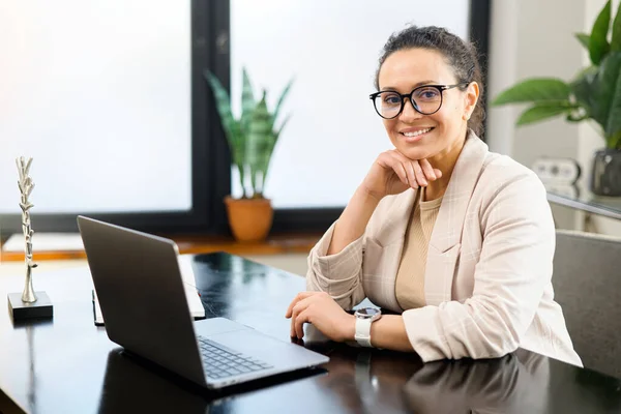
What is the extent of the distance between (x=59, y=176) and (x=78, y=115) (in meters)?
0.26

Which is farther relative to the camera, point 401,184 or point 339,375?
point 401,184

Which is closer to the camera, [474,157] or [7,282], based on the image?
[474,157]

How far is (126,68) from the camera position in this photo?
3.41 metres

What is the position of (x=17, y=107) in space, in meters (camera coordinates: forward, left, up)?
(3.29, 1.14, 0.39)

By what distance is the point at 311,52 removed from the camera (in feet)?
11.9

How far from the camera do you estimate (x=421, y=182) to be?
1686 mm

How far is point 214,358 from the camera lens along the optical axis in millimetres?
1335

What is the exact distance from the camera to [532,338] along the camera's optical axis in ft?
5.22

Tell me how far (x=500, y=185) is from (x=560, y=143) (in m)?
2.21

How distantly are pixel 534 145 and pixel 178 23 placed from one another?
1599 millimetres

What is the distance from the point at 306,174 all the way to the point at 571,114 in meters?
1.13

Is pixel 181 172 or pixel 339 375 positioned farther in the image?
pixel 181 172

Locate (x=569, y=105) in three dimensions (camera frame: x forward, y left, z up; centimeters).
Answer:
(318, -97, 38)

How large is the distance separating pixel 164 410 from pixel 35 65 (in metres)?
2.44

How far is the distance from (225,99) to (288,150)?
1.40ft

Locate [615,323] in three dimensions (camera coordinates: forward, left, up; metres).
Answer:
(1.82, -0.65, -0.25)

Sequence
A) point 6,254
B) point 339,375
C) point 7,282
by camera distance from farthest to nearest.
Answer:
point 6,254
point 7,282
point 339,375

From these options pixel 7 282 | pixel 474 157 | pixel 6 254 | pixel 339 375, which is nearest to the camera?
pixel 339 375

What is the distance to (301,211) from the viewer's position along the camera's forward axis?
3688mm

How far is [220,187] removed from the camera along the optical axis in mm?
3594

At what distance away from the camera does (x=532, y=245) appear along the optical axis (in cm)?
150

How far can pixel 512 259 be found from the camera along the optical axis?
1.48 m
